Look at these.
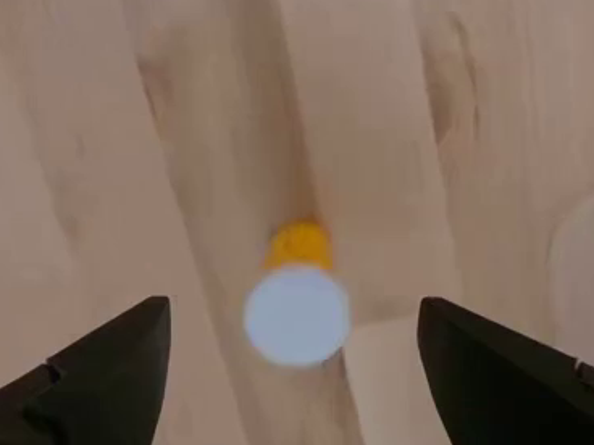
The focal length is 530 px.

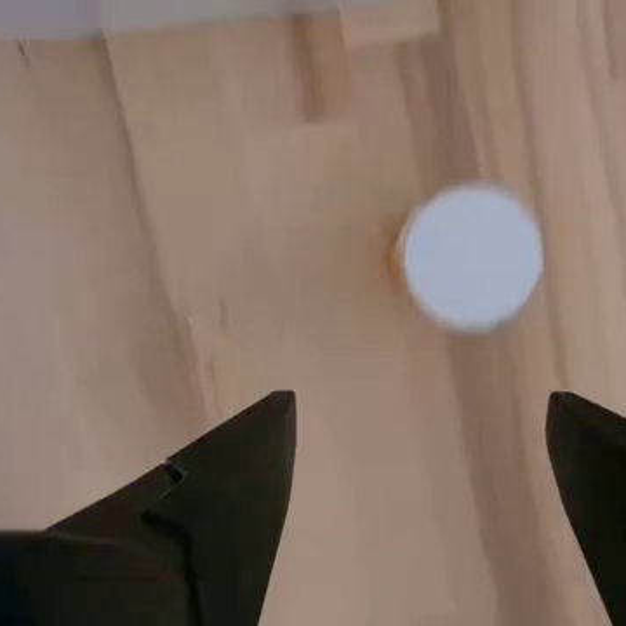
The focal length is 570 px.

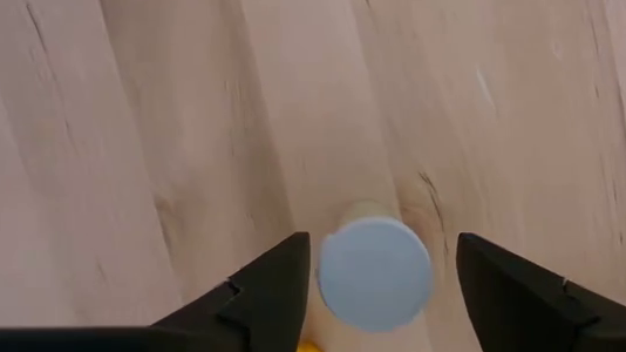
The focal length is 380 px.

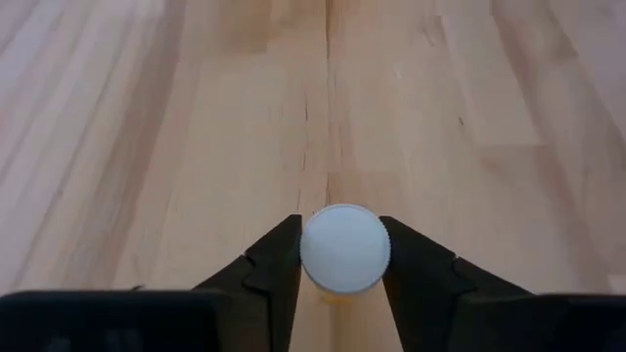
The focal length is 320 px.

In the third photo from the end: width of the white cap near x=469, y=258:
1.8 inches
